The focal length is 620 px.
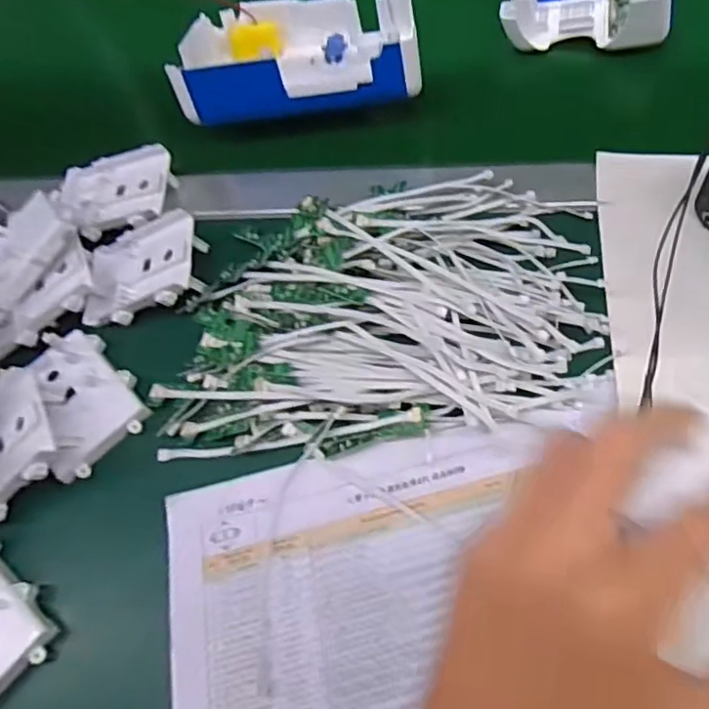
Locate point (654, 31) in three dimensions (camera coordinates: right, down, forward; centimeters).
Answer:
(23.9, -25.8, 44.1)

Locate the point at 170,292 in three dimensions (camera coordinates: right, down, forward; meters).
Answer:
(-0.114, -0.042, 0.420)

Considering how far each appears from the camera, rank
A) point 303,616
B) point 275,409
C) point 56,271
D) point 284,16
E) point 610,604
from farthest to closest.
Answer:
point 284,16 > point 56,271 > point 275,409 > point 303,616 > point 610,604

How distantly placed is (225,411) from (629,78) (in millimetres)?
428

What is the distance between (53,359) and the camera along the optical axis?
440 millimetres

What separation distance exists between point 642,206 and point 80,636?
0.43 metres

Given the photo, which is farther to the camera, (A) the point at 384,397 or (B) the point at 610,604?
(A) the point at 384,397

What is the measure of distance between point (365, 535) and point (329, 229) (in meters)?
0.19

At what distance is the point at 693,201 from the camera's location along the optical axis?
389mm

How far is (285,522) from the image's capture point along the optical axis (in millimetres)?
378

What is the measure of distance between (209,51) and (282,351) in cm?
28.1

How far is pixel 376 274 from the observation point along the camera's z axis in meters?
0.40

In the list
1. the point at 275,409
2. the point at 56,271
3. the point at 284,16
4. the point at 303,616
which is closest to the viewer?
the point at 303,616

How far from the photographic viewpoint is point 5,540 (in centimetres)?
40.7

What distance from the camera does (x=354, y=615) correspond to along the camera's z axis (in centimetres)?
34.8

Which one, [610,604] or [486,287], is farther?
[486,287]

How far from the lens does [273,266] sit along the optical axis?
430mm

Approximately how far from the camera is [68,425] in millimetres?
421

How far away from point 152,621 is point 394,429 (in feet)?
0.53

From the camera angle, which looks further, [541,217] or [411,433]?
[541,217]

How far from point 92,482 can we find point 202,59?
32.2 cm

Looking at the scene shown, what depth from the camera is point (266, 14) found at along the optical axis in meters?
0.54

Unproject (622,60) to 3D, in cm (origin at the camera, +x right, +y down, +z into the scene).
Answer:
(23.0, -25.3, 48.1)
